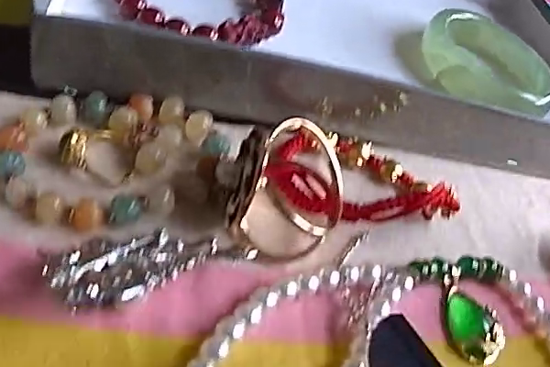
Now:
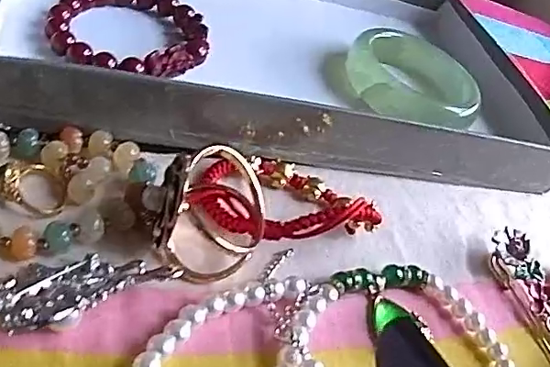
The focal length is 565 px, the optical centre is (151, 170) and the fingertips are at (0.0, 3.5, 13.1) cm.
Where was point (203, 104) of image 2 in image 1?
[279, 75]
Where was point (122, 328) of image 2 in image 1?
[189, 310]
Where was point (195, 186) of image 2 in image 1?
[272, 161]
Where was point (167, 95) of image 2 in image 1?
[242, 65]
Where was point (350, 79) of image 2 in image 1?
[426, 60]
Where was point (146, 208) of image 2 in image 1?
[219, 183]
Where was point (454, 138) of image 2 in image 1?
[529, 126]
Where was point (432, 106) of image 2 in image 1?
[507, 93]
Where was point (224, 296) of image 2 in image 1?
[297, 280]
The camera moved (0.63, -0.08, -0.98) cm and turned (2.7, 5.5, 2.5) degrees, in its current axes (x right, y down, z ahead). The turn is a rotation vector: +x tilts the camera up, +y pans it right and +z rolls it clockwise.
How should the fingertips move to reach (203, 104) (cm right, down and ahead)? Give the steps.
Match in image 1: (279, 75)
Lens distortion: too large to triangulate
Depth by eye ≈ 19.8 cm
Right of the camera = (x - centre x) * depth / focal length = (203 - 151) * 19.8 / 565 = 1.8 cm
Down from the camera = (y - centre y) * depth / focal length = (104 - 170) * 19.8 / 565 = -2.3 cm
From the fingertips = (right, down, depth) - fingertips = (1.8, -2.3, 19.8) - (0.0, 3.5, 13.1) = (1.8, -5.8, 6.7) cm
Between the fingers? no
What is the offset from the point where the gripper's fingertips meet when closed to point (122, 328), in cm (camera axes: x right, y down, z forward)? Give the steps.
Match in image 1: (189, 310)
Lens distortion: too large to triangulate
Depth by eye ≈ 15.6 cm
Right of the camera = (x - centre x) * depth / focal length = (122 - 151) * 15.6 / 565 = -0.8 cm
Down from the camera = (y - centre y) * depth / focal length = (328 - 170) * 15.6 / 565 = 4.4 cm
From the fingertips = (right, down, depth) - fingertips = (-0.8, 4.4, 15.6) - (0.0, 3.5, 13.1) = (-0.8, 0.9, 2.5) cm
Between the fingers? no
